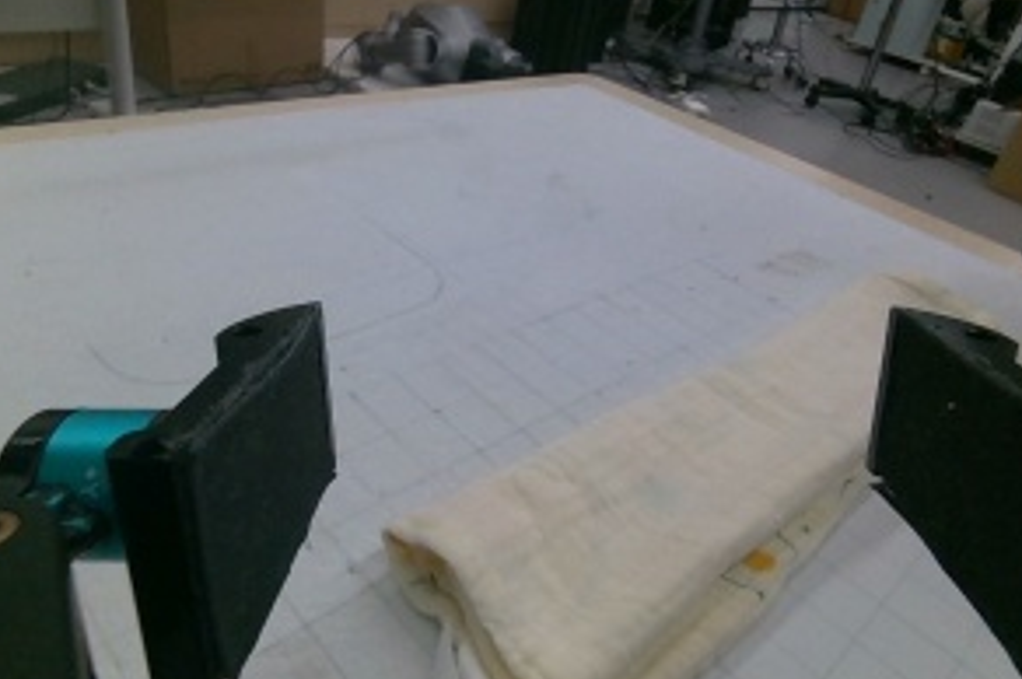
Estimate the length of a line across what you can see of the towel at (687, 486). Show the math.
Actual span: about 7.7 cm
Endpoints: (644, 401), (756, 619)
Span in pixels = sqrt((756 - 644)^2 + (619 - 401)^2) = 245 px
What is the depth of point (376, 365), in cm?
28.6
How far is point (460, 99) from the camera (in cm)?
58.3
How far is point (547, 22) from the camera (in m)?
1.498
